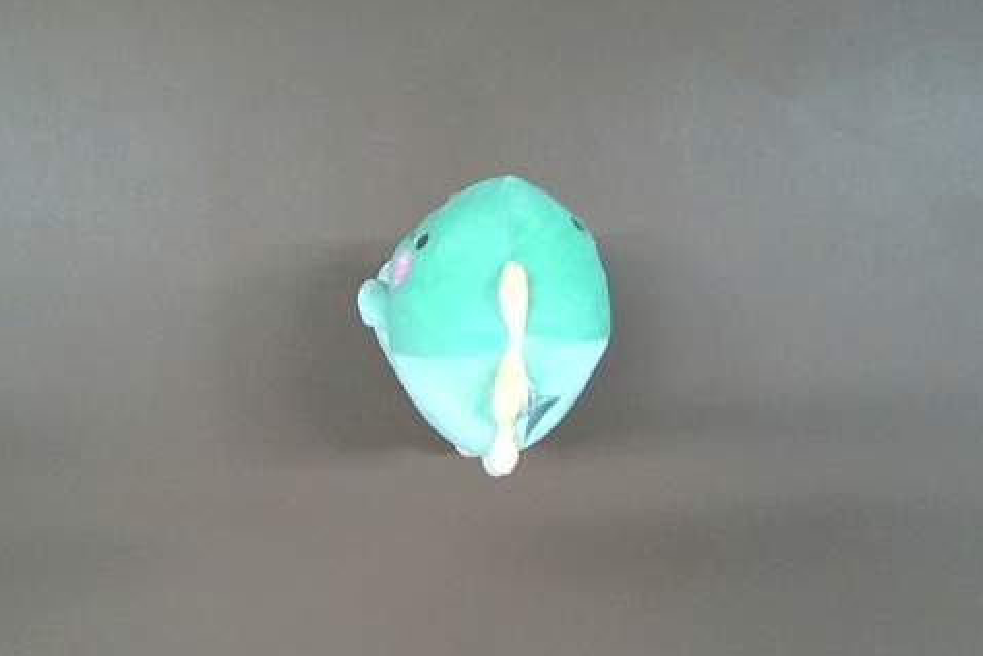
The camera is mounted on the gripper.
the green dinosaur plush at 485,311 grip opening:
105mm
